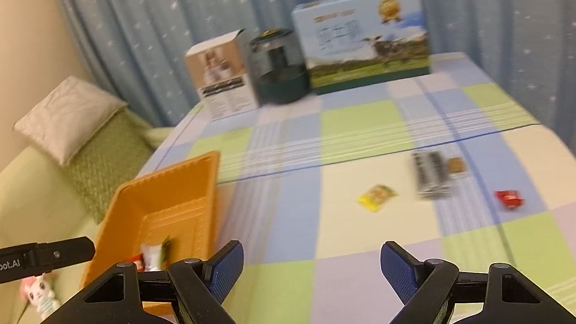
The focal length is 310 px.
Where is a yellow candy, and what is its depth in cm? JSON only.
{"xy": [375, 196], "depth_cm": 38.9}
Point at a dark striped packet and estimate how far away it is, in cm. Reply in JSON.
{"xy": [431, 173], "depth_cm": 37.2}
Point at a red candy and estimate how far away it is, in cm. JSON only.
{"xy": [509, 199], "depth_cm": 30.7}
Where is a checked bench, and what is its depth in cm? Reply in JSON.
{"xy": [296, 217], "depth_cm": 40.5}
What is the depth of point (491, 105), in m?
0.481
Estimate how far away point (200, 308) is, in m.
0.066
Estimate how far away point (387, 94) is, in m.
0.605
